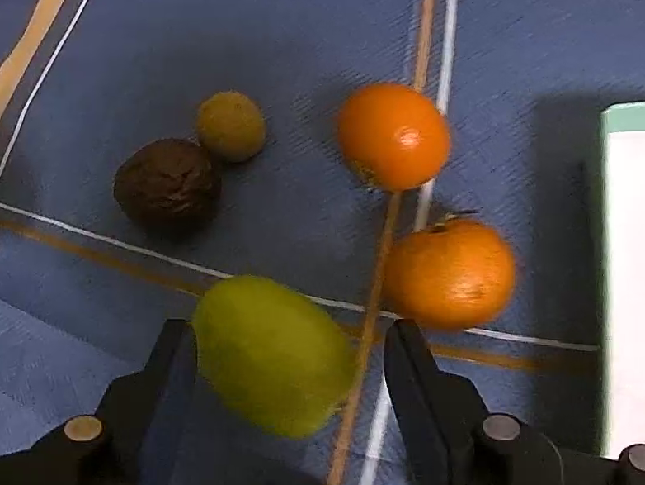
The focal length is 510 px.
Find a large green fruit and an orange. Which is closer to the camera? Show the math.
Large green fruit: pixel (272, 352), depth ≈ 11.3 cm
Orange: pixel (392, 129), depth ≈ 14.4 cm
Depths: 11.3 < 14.4
Closer: large green fruit
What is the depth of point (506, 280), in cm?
12.4
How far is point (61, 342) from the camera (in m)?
0.180
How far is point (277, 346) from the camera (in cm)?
11.4
